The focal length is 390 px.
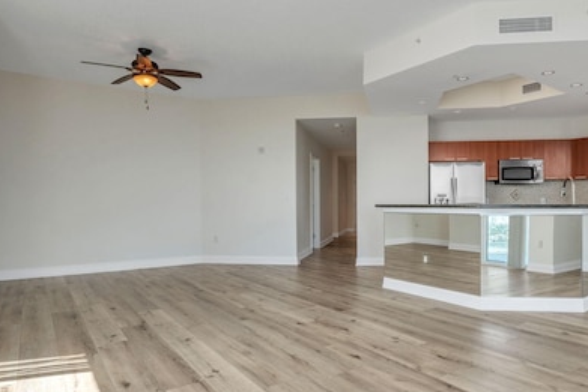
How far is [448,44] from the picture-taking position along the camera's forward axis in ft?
12.2

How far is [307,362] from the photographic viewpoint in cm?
258

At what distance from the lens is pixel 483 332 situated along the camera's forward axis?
2969 millimetres

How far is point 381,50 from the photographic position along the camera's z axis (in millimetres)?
4658

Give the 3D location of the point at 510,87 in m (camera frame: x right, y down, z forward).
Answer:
(3.74, -1.86, 6.30)

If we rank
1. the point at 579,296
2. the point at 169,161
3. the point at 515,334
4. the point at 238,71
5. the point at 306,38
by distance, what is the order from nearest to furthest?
the point at 515,334, the point at 579,296, the point at 306,38, the point at 238,71, the point at 169,161

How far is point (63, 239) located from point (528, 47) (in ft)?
22.0

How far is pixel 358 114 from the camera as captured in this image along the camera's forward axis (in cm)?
677

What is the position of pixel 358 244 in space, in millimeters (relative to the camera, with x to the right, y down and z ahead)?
(1184, 854, 6747)

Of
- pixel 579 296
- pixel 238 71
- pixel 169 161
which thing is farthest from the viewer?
pixel 169 161

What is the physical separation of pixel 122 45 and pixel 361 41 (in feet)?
9.28

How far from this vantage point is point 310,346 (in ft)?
9.47

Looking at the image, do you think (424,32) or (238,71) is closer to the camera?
(424,32)

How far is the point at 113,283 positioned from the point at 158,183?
78.0 inches

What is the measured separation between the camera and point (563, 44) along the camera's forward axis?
3352 millimetres

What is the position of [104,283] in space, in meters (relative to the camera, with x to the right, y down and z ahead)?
(-2.51, 1.20, 5.72)

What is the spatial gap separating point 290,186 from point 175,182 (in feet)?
6.61

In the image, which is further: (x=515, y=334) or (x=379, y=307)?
(x=379, y=307)

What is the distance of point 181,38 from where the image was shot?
4763mm

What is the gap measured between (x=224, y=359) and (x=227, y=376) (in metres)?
0.28

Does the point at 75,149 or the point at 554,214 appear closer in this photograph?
the point at 554,214

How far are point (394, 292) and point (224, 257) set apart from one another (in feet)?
11.9

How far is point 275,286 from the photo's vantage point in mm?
5151
